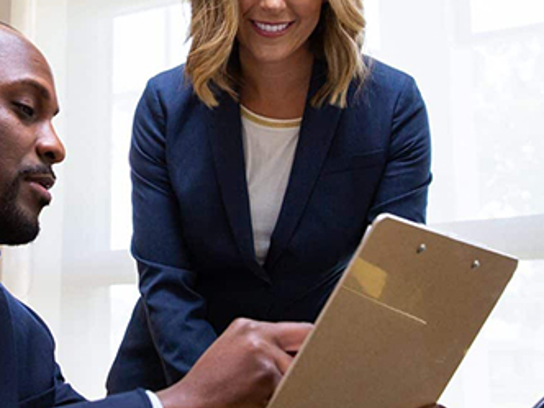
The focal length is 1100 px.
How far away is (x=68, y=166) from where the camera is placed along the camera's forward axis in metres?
3.35

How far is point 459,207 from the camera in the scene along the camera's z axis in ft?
9.25

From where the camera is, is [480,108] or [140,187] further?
[480,108]

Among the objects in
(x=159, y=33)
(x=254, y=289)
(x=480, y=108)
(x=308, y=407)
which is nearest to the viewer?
(x=308, y=407)

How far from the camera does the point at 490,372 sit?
2715 millimetres

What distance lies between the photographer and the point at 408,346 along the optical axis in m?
0.86

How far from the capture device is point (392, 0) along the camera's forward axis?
2.98m

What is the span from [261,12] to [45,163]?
572 mm

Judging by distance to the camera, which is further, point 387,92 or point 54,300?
point 54,300

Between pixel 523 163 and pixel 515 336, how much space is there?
42 centimetres

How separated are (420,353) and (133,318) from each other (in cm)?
91

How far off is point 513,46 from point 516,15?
0.08 m

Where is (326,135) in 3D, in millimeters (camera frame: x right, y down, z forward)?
(81, -103, 1662)

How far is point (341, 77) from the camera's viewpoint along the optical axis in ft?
5.56

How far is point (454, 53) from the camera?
2.86 m

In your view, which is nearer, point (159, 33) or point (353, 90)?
point (353, 90)

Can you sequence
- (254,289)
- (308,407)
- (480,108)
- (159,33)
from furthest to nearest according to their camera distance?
(159,33), (480,108), (254,289), (308,407)

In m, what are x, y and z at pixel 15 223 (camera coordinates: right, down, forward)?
(-0.28, 0.02, 1.19)

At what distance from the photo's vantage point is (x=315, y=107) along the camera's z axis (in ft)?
5.51

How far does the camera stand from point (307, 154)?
5.43ft

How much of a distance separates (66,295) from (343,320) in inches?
103

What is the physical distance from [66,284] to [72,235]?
150mm

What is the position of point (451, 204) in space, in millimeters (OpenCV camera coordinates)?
(443, -1, 2824)
